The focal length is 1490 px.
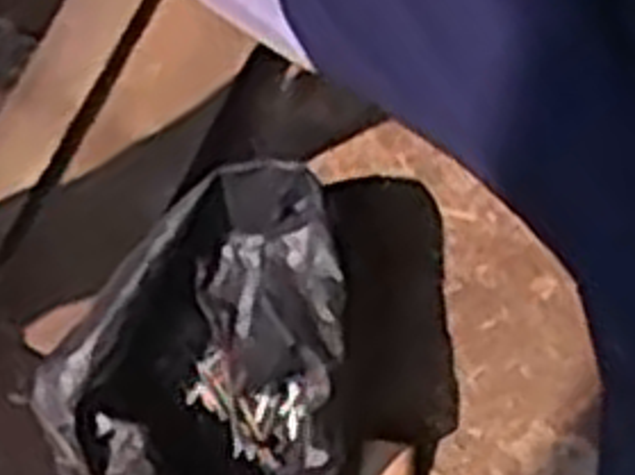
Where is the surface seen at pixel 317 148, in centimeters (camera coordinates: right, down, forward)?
(0.0, -5.1, 87.0)

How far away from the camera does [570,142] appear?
546mm

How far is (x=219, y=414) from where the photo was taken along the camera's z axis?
0.820 metres

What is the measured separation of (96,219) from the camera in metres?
0.823

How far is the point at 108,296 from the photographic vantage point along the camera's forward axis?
771 millimetres

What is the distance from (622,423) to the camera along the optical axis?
53.1 cm

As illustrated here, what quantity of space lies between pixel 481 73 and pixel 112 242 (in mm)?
332

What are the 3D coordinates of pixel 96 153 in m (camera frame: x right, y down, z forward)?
(-0.119, -0.046, 0.824)

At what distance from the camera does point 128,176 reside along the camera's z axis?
82.9 centimetres

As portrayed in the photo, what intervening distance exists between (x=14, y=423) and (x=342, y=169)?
232mm

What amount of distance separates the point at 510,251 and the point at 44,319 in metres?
0.261

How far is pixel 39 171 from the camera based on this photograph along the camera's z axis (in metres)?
0.812

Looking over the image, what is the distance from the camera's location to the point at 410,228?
853 mm

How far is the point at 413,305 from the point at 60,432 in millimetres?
211

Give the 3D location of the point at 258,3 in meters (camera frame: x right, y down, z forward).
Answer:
(-0.022, -0.090, 0.582)

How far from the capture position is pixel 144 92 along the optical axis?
2.728ft

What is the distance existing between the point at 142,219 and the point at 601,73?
1.147 feet
